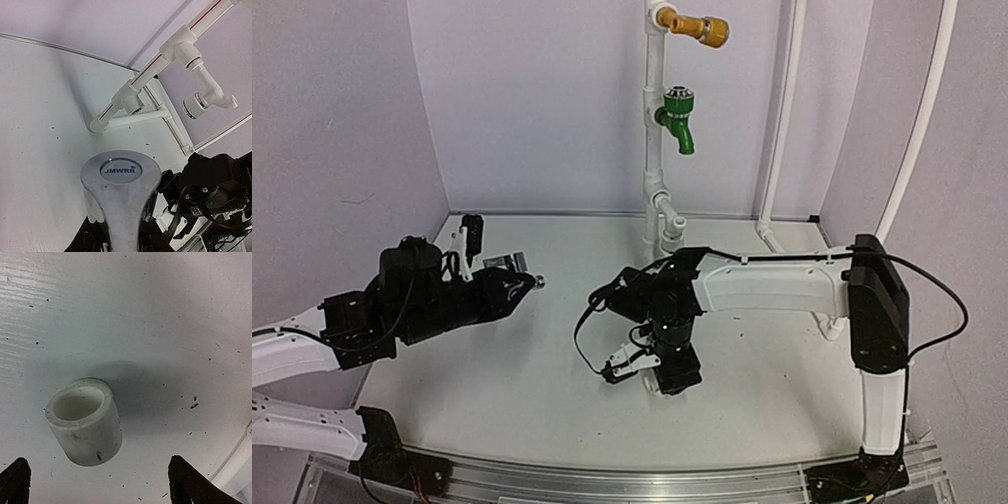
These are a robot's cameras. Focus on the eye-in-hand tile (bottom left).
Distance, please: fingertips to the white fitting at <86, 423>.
roughly 36 mm
